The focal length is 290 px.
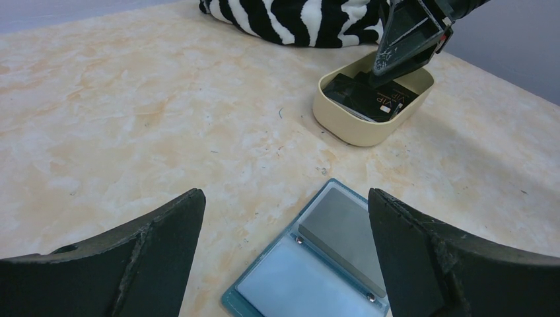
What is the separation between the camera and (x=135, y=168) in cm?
27.2

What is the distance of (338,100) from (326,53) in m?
0.17

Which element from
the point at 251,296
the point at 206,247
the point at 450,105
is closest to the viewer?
the point at 251,296

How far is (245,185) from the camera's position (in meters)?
0.28

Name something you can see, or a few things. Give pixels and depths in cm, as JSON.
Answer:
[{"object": "tray", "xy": [350, 129], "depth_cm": 32.0}]

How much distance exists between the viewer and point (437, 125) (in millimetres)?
398

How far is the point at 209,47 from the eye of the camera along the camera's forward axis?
0.44 meters

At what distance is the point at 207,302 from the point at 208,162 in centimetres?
13.3

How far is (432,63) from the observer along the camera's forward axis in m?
0.53

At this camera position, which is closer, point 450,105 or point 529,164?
point 529,164

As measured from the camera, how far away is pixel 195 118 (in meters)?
0.33

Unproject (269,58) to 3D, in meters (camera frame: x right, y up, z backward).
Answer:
(-0.024, 0.156, -0.443)

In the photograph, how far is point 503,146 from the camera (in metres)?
0.39

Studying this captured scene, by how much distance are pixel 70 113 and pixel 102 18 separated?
230 millimetres

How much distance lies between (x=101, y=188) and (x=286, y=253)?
0.17 meters

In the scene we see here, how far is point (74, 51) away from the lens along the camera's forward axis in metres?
0.38

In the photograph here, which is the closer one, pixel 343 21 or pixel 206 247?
pixel 206 247

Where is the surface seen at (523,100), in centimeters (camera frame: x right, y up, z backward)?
(41.4, 10.2, -48.9)
